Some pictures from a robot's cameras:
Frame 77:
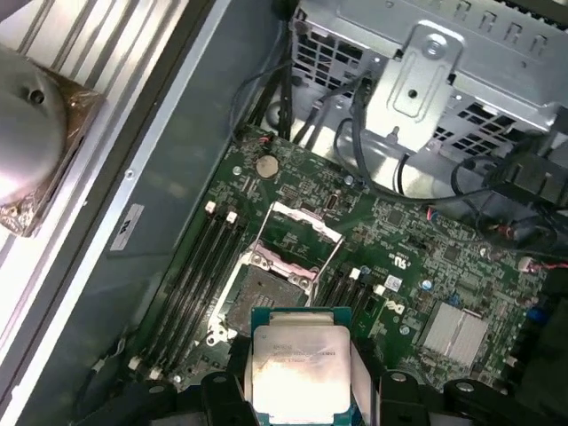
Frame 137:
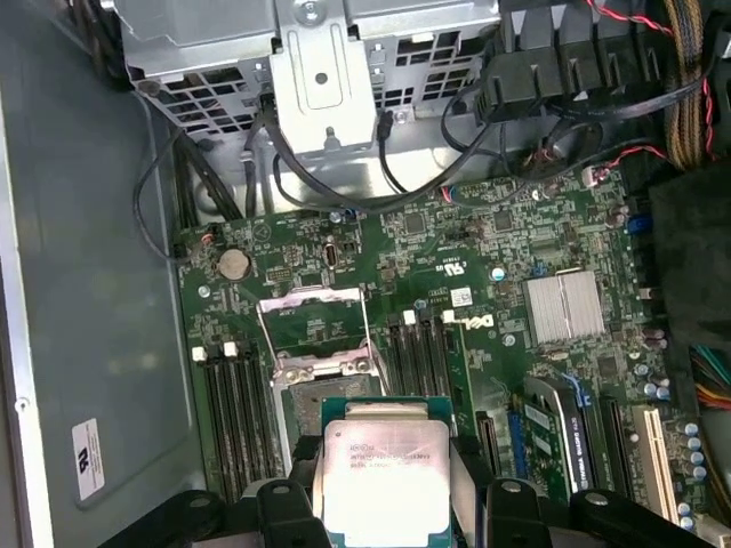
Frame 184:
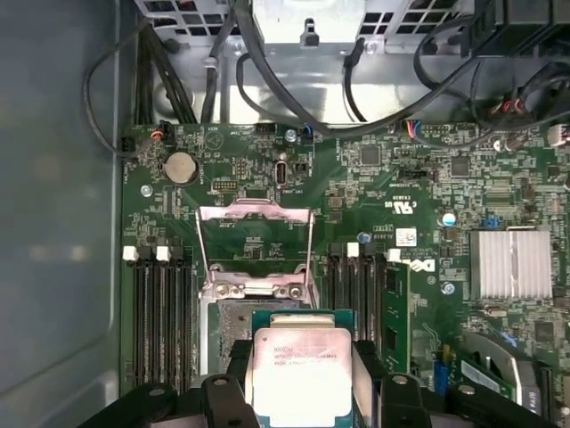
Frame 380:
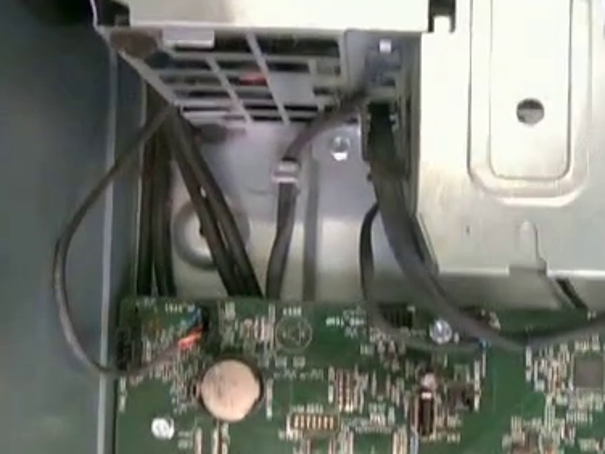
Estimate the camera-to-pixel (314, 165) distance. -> Roughly 23.7 centimeters from the viewpoint.
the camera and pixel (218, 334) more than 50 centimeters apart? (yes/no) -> no
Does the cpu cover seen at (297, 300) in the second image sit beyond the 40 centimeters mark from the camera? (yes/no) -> no
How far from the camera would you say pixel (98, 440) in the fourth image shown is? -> It's about 21.4 centimeters away.
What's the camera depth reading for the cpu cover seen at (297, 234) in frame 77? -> Estimated at 31.4 centimeters.
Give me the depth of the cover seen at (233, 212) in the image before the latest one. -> Estimated at 22.5 centimeters.
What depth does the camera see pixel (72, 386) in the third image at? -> The camera is 18.2 centimeters from pixel (72, 386) in the third image.
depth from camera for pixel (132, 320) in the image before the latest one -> Pixel (132, 320) in the image before the latest one sits about 22.5 centimeters away.
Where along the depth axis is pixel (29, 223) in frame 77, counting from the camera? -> Depth: 33.1 centimeters.
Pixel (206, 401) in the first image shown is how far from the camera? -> I'd say 9.9 centimeters.
